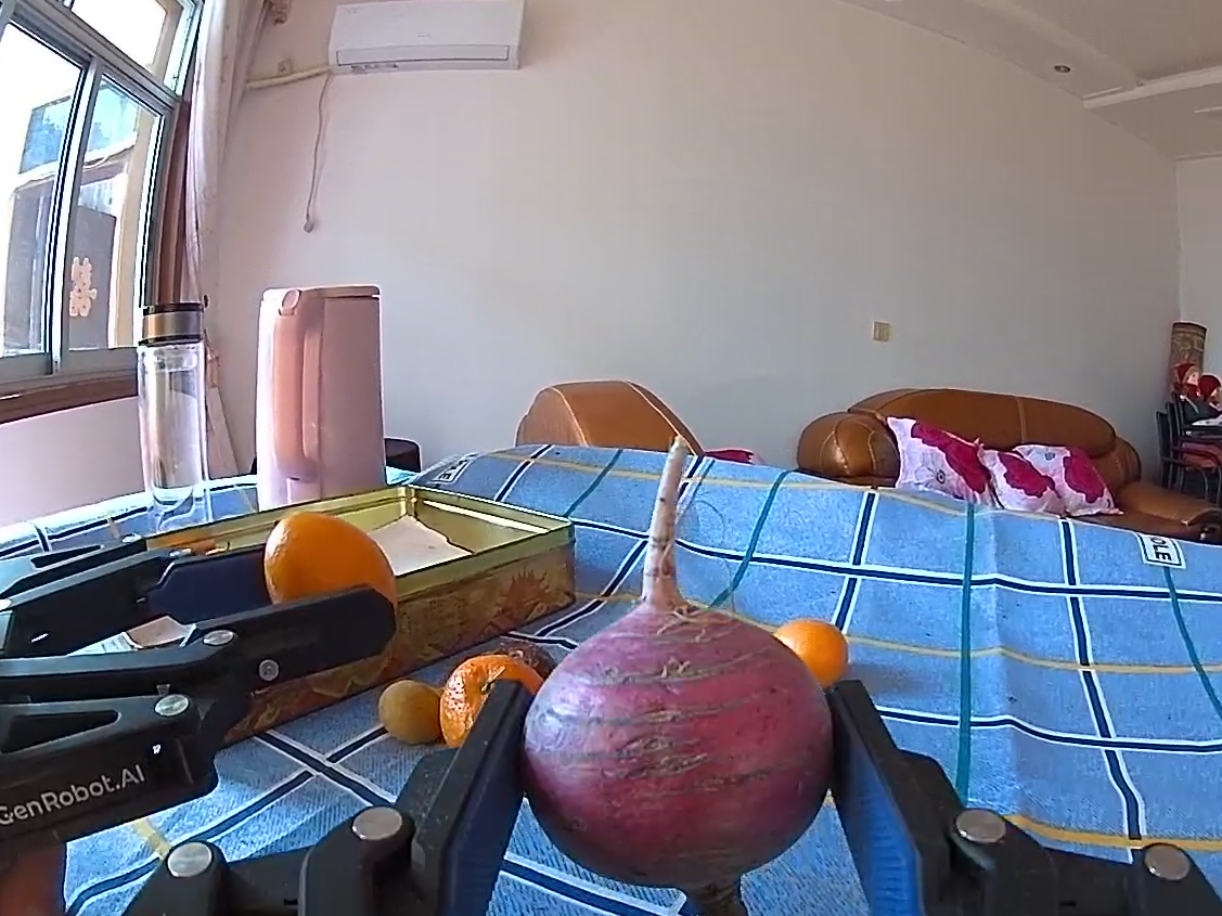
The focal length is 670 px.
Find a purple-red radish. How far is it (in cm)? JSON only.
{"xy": [680, 742], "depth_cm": 8.8}
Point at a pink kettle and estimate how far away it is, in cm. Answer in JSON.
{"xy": [319, 350], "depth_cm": 51.4}
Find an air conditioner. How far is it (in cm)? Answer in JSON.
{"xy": [380, 31], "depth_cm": 191.8}
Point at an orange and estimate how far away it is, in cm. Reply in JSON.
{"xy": [463, 683], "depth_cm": 23.9}
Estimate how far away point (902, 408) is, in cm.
279.6
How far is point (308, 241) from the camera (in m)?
2.223
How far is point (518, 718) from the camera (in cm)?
10.4
